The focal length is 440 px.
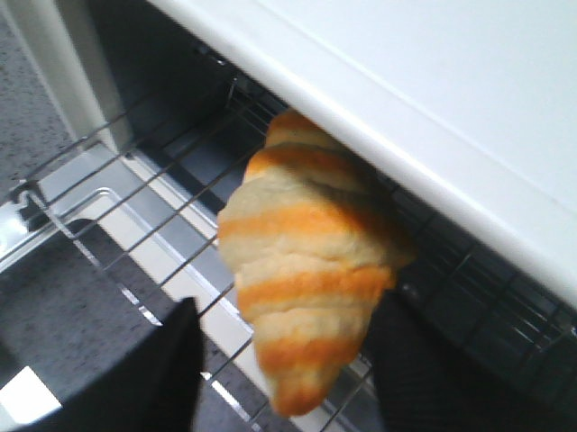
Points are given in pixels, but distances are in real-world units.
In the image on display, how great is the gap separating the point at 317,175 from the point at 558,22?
0.315 ft

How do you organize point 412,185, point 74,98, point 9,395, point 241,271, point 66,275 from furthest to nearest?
point 66,275 > point 74,98 > point 9,395 > point 241,271 > point 412,185

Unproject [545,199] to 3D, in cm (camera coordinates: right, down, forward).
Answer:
(5.0, -0.1, 8.8)

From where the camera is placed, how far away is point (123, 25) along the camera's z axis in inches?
8.52

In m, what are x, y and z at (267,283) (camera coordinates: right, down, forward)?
(-0.010, 0.031, 0.176)

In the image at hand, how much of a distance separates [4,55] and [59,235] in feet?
0.637

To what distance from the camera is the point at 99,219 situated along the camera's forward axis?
0.252 meters

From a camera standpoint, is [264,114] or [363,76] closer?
[363,76]

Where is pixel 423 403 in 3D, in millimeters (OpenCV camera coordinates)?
(23, 35, 78)

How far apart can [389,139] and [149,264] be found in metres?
0.189

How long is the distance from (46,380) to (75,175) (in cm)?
11.5

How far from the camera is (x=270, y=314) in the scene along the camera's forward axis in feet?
0.579

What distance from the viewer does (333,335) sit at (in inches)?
6.64

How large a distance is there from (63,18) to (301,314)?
0.160 m

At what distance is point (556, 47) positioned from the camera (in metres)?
0.107

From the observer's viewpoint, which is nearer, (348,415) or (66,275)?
(348,415)

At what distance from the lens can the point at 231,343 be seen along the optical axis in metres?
0.235

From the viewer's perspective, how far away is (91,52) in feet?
0.692

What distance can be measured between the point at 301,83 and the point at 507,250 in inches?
2.25

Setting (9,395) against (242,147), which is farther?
(242,147)

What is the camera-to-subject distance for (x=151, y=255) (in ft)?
0.821

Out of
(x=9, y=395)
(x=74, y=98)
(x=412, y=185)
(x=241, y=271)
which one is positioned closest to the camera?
(x=412, y=185)

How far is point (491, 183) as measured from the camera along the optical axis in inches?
3.52
